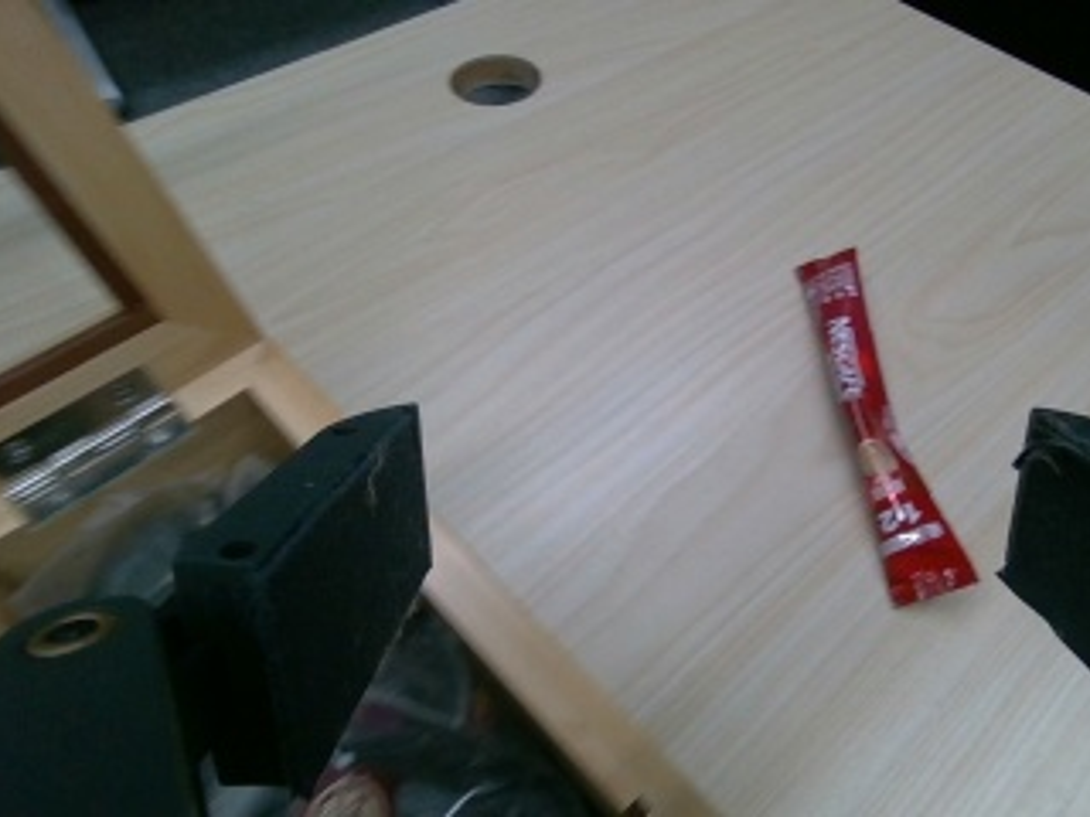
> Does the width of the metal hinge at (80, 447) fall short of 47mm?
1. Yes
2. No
1
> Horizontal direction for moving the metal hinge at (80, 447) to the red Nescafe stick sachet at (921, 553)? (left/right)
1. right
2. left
1
